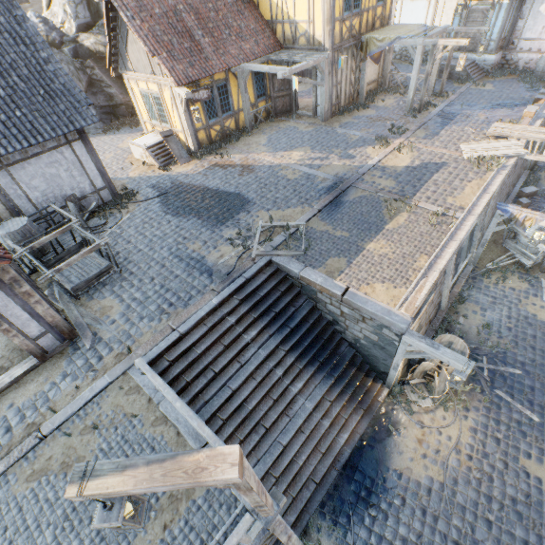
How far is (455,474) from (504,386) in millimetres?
3149

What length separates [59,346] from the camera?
24.1 ft

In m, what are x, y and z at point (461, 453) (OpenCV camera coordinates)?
(4.97, 4.75, 7.68)

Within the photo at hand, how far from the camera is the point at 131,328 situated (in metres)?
7.67

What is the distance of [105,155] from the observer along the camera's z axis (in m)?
15.8

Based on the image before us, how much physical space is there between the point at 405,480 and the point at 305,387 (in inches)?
131

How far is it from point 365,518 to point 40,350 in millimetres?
8521

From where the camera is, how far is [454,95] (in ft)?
54.8

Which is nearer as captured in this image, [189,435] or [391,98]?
[189,435]

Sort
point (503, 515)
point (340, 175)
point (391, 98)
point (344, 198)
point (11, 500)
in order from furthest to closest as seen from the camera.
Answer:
point (391, 98) → point (340, 175) → point (344, 198) → point (503, 515) → point (11, 500)

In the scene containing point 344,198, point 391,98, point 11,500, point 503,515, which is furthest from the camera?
point 391,98

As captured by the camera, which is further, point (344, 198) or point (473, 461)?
point (344, 198)

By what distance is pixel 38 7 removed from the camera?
4646 centimetres

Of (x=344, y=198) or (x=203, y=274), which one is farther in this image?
(x=344, y=198)

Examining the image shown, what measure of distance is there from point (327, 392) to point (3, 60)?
42.8ft

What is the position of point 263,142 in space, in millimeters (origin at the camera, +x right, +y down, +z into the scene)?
(-415, -6237, 14926)

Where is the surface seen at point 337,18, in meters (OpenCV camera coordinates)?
(2.86, -11.05, 13.56)

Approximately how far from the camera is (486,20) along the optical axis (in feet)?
57.7

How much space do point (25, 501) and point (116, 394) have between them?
2060mm

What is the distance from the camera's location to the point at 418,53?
14.2 metres

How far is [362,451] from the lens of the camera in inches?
314

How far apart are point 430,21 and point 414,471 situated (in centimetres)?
2667

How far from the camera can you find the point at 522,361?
363 inches
